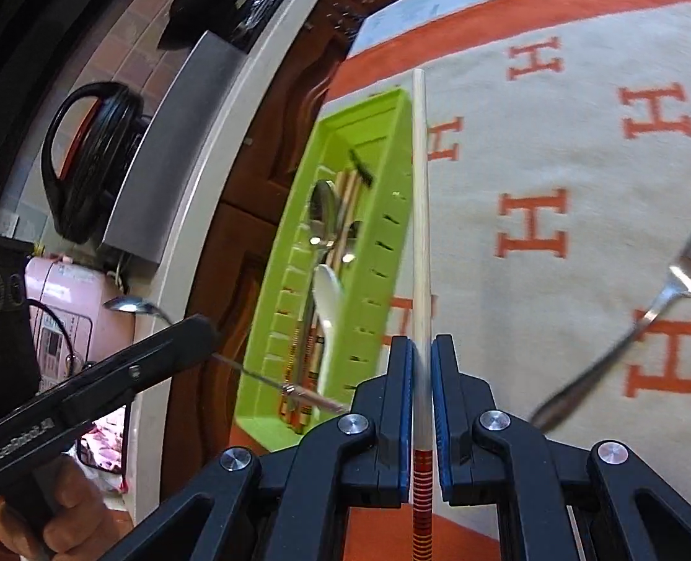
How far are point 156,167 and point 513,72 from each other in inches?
17.54

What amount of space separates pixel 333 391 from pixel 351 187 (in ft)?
0.623

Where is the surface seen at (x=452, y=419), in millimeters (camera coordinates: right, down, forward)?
(23, 31, 79)

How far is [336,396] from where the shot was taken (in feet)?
0.796

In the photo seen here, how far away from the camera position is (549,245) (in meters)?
0.196

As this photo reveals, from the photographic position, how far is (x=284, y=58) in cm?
51.9

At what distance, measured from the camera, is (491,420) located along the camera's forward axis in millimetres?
75

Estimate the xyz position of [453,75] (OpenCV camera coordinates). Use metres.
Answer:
(0.091, -0.185, 0.297)

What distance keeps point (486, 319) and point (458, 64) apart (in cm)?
23.8

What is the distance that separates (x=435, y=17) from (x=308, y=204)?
10.43 inches

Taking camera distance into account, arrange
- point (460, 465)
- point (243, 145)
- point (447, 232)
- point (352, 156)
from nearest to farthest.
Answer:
1. point (460, 465)
2. point (447, 232)
3. point (352, 156)
4. point (243, 145)

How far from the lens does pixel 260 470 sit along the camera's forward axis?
7.2 cm

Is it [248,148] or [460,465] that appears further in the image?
[248,148]

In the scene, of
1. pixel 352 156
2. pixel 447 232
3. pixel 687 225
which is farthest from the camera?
pixel 352 156

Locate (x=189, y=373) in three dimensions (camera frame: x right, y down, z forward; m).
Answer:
(-0.215, 0.126, 0.478)

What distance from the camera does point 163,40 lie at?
2.040ft

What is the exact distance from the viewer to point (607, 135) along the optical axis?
7.08 inches

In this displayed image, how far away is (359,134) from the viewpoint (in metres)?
0.354

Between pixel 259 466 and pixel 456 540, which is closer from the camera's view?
pixel 259 466

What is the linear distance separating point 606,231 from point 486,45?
0.217 metres

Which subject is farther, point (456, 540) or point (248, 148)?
point (248, 148)

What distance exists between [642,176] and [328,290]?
23.8 centimetres

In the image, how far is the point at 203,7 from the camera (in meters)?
0.593
